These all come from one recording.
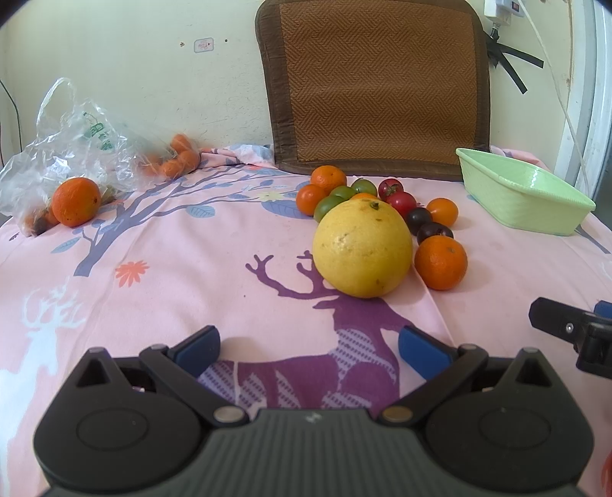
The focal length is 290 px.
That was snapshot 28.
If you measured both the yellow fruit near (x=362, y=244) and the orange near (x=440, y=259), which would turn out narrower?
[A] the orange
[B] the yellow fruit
[A]
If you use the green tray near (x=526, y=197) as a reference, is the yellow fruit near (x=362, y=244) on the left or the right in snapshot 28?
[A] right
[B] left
[B]
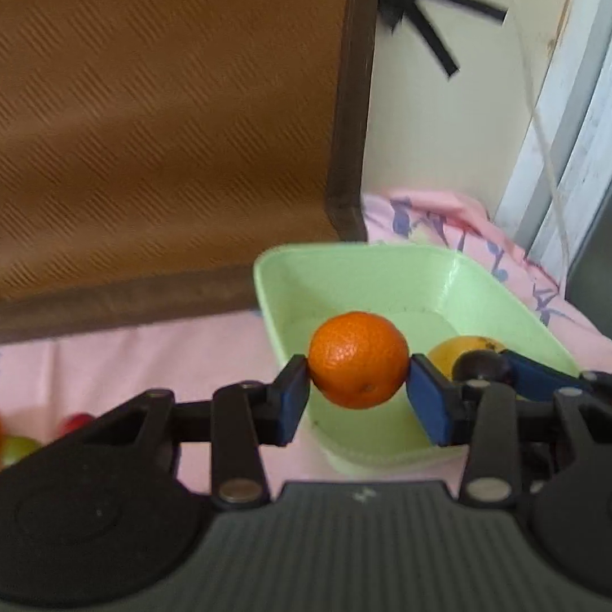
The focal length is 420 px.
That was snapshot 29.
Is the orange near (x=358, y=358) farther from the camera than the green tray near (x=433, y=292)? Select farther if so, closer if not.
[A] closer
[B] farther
[A]
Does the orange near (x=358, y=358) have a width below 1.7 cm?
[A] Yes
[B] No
[B]
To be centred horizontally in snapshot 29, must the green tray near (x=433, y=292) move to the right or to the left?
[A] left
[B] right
[A]
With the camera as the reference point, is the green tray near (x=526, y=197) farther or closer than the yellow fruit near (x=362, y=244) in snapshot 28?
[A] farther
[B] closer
[A]
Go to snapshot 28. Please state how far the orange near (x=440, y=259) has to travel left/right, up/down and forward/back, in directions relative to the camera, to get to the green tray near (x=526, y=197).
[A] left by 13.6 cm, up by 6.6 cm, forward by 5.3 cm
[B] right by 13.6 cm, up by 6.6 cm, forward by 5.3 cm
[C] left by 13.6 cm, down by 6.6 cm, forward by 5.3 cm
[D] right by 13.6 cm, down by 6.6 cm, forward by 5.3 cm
[B]
